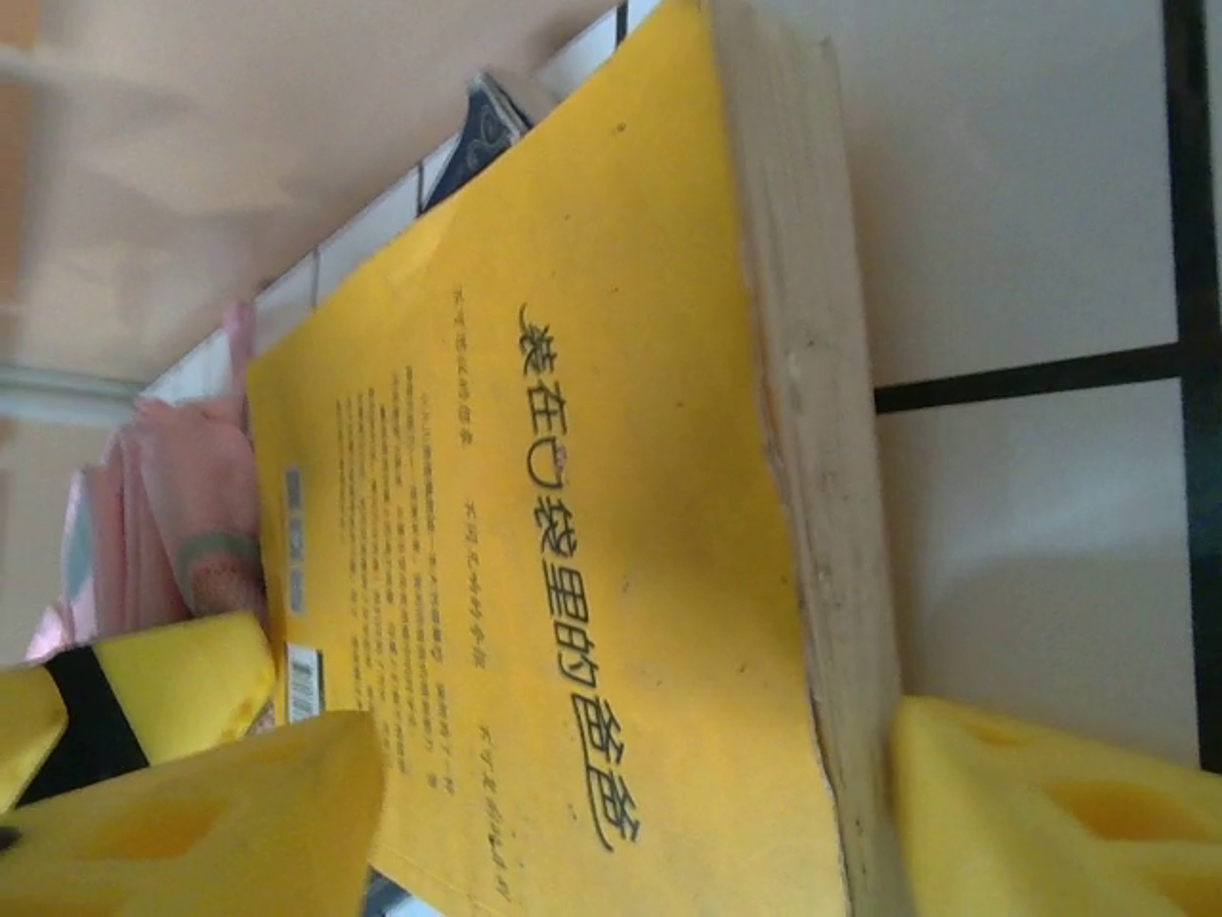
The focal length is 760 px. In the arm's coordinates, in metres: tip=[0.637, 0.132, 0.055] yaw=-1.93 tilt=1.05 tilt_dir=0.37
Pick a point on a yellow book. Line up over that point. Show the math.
Yellow book: pixel (527, 545)
Going straight down, the gripper lands at: (686, 737)
Gap right in the image ~ -0.031 m
Gap up in the image ~ 0.028 m
Image right, in the arm's axes = (cos(yaw), sin(yaw)) = (cos(-1.93), sin(-1.93)) = (-0.352, -0.936)
Image up, in the arm's axes = (-sin(yaw), cos(yaw)) = (0.936, -0.352)
Move = gap right * image right + gap up * image up = -0.031 * (-0.352, -0.936) + 0.028 * (0.936, -0.352) = (0.037, 0.019) m
New position = tip + move = (0.637, 0.132) + (0.037, 0.019) = (0.674, 0.151) m
Distance to move = sqrt(0.037**2 + 0.019**2) = 0.042 m
Already lined up (within 0.02 m)? 0.042 >= 0.02, so no
